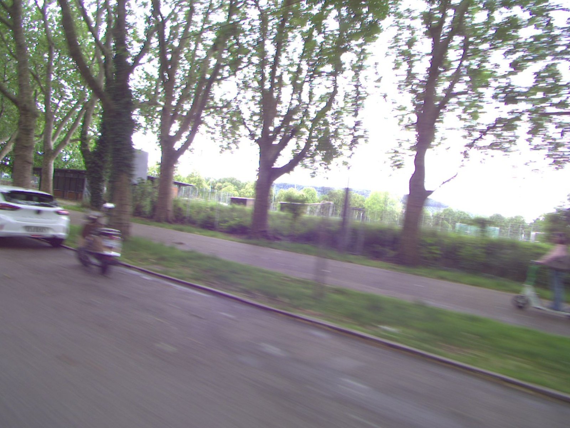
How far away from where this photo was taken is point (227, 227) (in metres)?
19.3

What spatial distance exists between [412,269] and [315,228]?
6.56 metres

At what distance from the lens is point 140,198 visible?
24.4m

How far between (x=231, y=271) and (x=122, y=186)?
4.86 m

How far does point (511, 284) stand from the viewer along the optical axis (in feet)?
34.4

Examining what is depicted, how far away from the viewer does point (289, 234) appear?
18426 mm

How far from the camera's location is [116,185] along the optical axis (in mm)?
11109

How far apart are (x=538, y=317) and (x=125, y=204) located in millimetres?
11369

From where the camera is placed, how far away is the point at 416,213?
12834 millimetres

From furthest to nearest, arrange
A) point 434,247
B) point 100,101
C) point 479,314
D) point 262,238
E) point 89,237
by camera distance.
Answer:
point 262,238, point 434,247, point 100,101, point 89,237, point 479,314

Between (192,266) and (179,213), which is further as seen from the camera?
(179,213)

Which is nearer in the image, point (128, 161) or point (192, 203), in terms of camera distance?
point (128, 161)

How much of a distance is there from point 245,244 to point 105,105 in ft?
24.4

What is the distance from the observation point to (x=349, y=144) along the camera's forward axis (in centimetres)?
740

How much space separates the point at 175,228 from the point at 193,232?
155 centimetres

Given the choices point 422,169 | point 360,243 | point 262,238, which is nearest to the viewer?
point 422,169

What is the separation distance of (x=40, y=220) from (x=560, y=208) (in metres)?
23.9

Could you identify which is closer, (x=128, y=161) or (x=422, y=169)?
(x=128, y=161)

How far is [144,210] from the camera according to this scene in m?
24.2

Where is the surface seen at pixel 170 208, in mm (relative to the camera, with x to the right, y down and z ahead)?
(-6751, -323, 21179)

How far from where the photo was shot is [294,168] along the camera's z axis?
17.7 m

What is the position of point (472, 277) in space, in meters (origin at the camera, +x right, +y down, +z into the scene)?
(6.32, 2.06, 11.47)

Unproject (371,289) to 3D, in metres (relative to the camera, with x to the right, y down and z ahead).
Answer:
(2.13, 1.79, 8.53)
